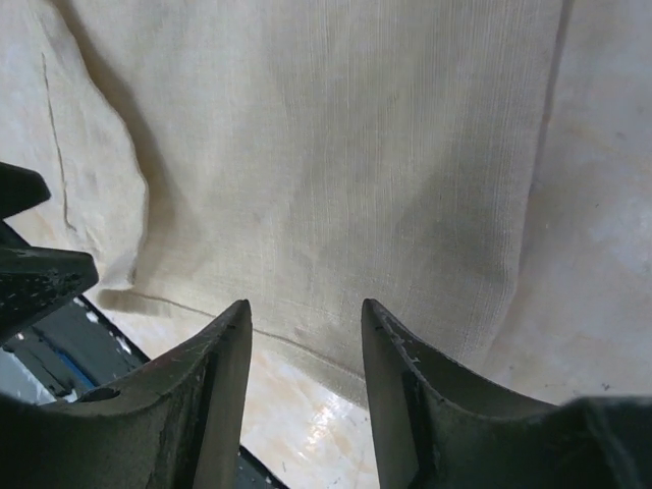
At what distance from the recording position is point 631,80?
0.369ft

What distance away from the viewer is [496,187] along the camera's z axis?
0.136 metres

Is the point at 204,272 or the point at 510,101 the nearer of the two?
the point at 510,101

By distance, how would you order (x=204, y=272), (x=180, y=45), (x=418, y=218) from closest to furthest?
(x=418, y=218)
(x=180, y=45)
(x=204, y=272)

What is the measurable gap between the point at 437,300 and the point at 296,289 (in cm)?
6.0

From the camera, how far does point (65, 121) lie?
24.0cm

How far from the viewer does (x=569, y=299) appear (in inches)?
5.32

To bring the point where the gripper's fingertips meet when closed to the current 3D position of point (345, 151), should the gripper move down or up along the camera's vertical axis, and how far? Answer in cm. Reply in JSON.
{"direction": "up", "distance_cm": 5.5}

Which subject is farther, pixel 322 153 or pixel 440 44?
pixel 322 153

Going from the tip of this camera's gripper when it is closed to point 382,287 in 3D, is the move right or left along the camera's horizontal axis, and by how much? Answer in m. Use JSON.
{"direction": "right", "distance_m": 0.028}

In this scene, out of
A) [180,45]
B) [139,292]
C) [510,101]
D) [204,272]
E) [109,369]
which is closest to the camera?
[510,101]

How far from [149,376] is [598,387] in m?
0.134

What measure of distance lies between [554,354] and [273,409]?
0.137 meters

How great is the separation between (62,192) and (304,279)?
0.176 metres

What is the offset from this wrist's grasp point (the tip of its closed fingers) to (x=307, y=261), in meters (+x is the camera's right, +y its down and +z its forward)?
(-0.001, -0.015, 0.031)

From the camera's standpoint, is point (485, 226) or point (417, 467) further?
point (485, 226)

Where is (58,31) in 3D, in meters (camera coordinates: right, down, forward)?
(-0.136, -0.108, 0.219)

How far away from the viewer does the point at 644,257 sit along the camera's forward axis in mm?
122

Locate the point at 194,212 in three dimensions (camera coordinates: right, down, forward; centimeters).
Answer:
(-6.2, -1.5, 20.6)

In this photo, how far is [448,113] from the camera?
0.448 ft

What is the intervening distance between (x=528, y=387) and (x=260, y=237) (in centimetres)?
11.7

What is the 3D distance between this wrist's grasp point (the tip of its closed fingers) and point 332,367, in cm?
5.4

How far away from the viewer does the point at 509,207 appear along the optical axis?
13.6 centimetres

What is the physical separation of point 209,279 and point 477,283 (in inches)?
4.96

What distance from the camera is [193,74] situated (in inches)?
7.17

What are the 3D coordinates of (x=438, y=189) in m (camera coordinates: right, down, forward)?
(0.037, -0.018, 0.145)

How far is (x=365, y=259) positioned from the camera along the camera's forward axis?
0.545 ft
